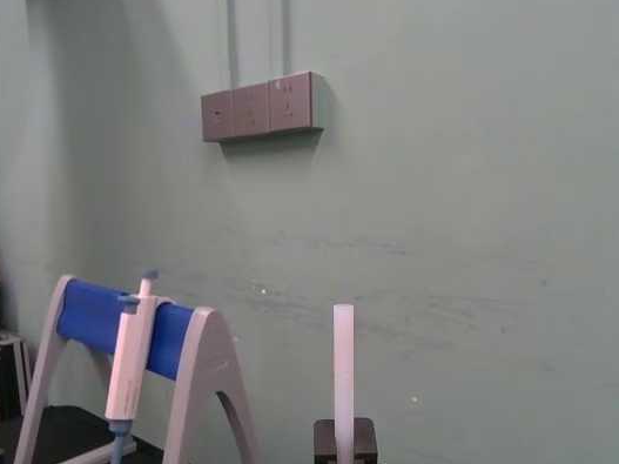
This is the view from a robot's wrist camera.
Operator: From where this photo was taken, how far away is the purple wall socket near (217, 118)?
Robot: ~85.7 centimetres.
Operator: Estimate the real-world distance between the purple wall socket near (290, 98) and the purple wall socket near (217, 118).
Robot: ~17.5 centimetres.
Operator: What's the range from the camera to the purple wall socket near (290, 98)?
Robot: ~75.3 centimetres.
